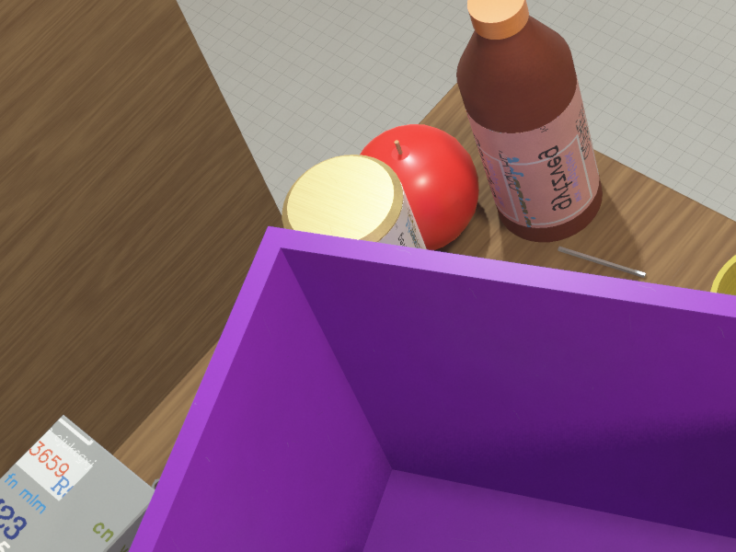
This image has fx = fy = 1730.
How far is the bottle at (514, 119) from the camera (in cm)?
93.4
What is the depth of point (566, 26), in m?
2.197
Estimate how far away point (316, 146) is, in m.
2.187
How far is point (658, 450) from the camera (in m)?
0.824
